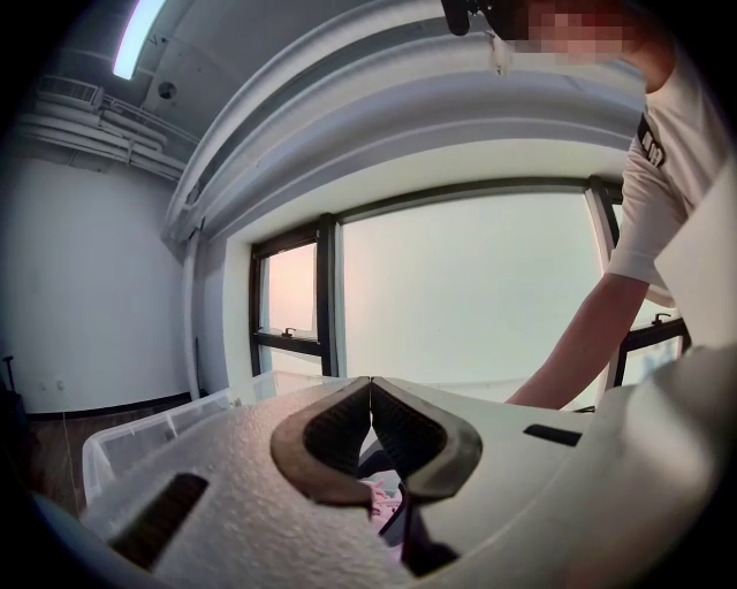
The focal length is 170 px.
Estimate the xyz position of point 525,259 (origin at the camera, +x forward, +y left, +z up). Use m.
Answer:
(0.703, -0.799, 0.176)

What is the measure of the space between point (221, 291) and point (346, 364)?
48.29 inches

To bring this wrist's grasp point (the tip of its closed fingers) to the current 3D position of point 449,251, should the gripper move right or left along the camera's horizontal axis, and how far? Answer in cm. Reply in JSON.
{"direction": "right", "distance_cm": 42.6}

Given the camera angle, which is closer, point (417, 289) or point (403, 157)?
point (403, 157)

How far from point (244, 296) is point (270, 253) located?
1.542 ft

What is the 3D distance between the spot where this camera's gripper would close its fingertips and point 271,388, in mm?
403

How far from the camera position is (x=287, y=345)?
1.256 meters

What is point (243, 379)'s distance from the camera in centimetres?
131.7

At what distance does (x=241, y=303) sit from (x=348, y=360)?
44.00 inches

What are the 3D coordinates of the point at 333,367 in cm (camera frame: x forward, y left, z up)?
(105.4, 23.0, -47.6)

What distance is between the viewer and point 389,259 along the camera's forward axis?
1012mm

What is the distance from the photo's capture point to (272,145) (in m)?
0.652

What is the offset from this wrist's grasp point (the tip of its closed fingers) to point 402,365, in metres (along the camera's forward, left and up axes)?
(0.847, -0.185, -0.363)

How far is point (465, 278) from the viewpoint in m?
0.836

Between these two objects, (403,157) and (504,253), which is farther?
(504,253)

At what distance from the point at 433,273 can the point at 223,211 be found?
1.781 meters

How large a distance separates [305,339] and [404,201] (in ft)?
3.653

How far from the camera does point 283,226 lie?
1204 millimetres

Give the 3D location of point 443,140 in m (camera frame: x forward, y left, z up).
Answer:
(0.560, -0.316, 0.649)

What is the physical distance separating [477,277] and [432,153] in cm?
63.1

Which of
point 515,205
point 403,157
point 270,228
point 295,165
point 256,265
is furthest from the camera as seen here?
point 256,265

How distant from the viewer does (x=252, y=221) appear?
3.569 feet

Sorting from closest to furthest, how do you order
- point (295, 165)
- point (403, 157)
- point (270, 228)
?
1. point (403, 157)
2. point (295, 165)
3. point (270, 228)

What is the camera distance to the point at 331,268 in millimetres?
1089

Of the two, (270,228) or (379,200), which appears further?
(270,228)

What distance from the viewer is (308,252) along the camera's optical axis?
1.250 metres

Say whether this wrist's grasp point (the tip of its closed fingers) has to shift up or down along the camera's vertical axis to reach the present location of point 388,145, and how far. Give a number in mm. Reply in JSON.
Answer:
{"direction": "up", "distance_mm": 751}
